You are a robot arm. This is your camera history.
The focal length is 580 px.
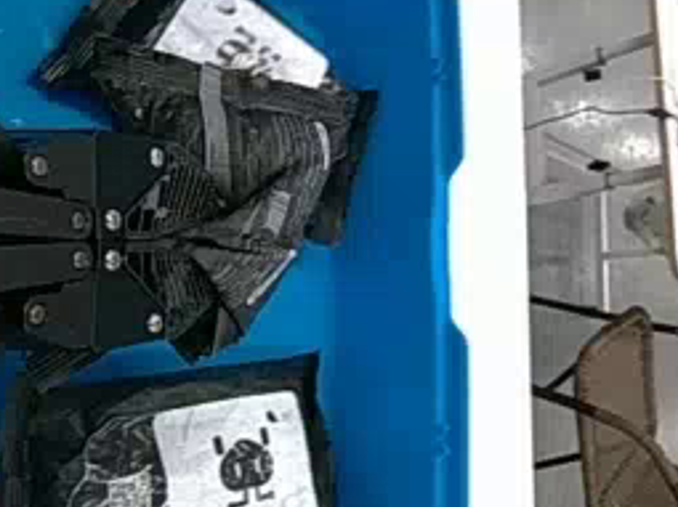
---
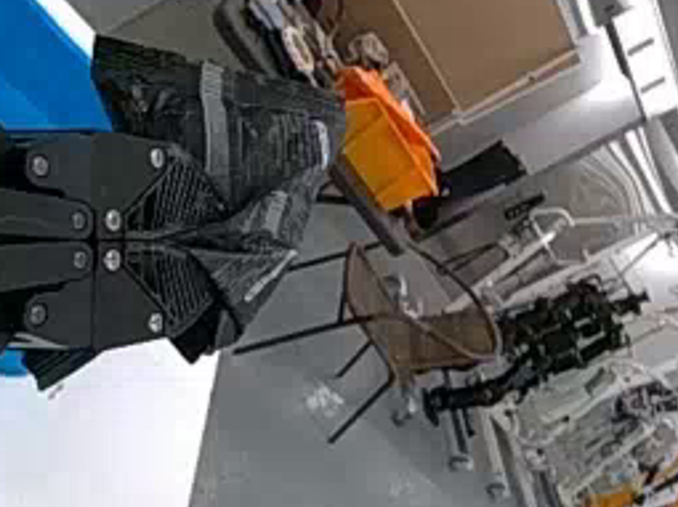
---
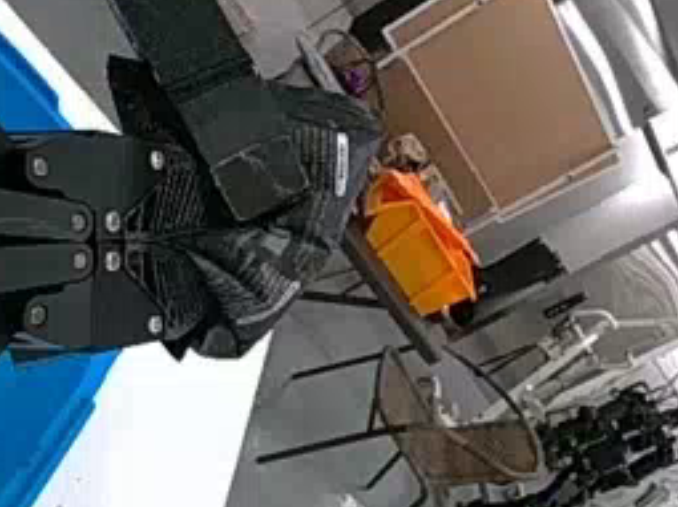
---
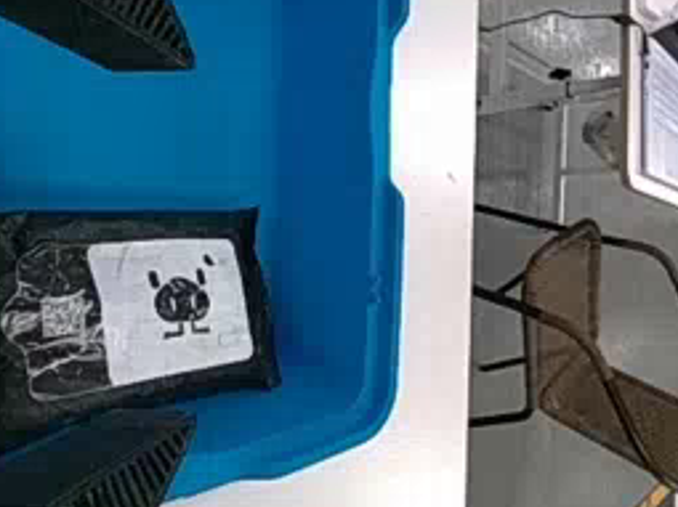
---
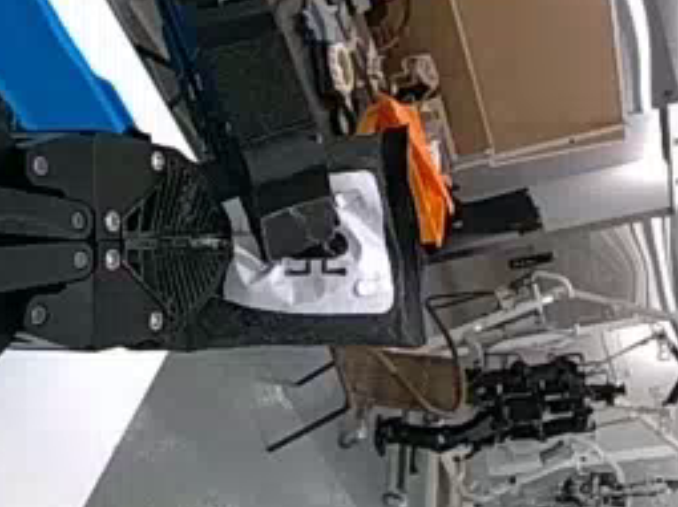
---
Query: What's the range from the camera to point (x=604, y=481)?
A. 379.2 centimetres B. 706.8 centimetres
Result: A
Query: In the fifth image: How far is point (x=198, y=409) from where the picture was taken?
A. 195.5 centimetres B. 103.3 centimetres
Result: A
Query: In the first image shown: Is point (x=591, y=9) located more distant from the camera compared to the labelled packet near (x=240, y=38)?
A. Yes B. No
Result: A
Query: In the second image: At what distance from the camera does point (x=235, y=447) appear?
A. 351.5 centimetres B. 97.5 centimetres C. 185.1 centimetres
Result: C
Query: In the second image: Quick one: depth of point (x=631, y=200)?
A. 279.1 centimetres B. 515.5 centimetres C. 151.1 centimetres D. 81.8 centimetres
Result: B
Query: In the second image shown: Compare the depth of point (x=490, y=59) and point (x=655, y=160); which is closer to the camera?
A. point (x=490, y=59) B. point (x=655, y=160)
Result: A
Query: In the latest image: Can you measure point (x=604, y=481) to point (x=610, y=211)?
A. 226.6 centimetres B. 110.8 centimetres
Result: A
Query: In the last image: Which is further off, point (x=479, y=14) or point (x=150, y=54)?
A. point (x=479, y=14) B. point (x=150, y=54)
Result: A
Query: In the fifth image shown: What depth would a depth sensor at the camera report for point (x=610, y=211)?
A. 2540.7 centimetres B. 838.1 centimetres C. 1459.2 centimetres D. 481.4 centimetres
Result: D
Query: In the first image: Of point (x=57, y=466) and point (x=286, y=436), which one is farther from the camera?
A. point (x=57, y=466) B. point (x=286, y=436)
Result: B
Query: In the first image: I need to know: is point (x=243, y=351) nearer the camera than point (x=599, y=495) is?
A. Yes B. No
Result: A
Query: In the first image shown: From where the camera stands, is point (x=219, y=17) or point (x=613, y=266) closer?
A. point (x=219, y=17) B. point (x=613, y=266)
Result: A
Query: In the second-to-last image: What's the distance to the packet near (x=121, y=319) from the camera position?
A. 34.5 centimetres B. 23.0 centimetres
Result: B
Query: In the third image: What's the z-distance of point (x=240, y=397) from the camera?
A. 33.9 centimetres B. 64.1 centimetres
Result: B
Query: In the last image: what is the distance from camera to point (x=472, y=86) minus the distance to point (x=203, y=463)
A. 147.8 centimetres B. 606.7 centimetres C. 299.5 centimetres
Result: A
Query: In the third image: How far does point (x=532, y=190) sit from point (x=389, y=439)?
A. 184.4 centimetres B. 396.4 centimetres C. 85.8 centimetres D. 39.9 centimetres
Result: A
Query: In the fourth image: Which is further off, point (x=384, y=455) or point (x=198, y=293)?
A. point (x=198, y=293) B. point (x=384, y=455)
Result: B
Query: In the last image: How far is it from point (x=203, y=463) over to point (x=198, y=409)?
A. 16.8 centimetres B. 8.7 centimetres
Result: A
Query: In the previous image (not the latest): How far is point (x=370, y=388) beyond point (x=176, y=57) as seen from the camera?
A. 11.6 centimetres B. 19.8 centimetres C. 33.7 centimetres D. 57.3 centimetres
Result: A
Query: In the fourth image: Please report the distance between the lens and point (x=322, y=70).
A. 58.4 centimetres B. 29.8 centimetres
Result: B
